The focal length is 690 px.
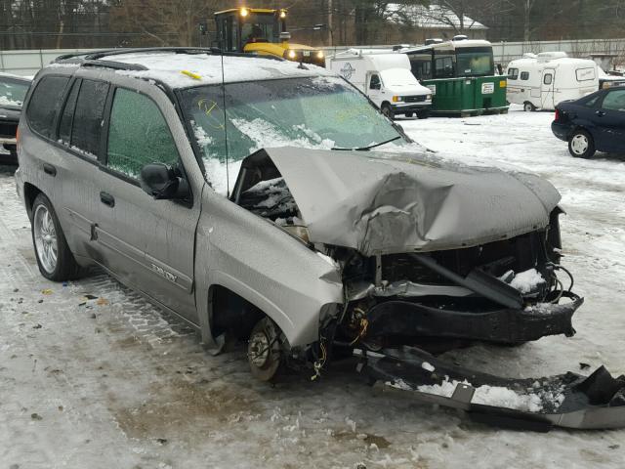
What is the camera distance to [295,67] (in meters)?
5.24

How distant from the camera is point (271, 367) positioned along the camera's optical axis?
153 inches

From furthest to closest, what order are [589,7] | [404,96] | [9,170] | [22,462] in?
[589,7] → [404,96] → [9,170] → [22,462]

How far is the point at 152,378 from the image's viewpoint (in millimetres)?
4230

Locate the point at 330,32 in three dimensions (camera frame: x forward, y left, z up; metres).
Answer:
(49.62, -1.30, 14.52)

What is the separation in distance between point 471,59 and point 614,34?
39318mm

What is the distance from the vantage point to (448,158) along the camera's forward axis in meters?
4.32

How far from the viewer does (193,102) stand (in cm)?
444

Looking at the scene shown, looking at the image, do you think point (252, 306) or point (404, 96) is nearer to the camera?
point (252, 306)

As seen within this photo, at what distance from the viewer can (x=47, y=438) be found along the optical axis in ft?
11.7

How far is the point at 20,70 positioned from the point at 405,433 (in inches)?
1451

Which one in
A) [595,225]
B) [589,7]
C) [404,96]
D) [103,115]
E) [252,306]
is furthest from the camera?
[589,7]

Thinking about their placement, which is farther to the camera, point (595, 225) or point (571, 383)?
point (595, 225)

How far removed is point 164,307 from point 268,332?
100 centimetres

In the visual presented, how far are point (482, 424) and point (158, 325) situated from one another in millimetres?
2500

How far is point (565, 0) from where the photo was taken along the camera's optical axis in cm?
6141

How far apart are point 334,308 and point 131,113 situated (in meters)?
2.28

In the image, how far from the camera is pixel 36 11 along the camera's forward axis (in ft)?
134

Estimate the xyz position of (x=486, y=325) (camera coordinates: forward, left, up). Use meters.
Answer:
(3.53, -0.89, -0.47)

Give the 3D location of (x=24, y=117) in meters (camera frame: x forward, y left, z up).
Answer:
(6.31, 2.63, 1.07)

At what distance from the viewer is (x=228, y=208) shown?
12.7 ft

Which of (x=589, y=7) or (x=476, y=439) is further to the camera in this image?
(x=589, y=7)

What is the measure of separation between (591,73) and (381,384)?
81.8 feet
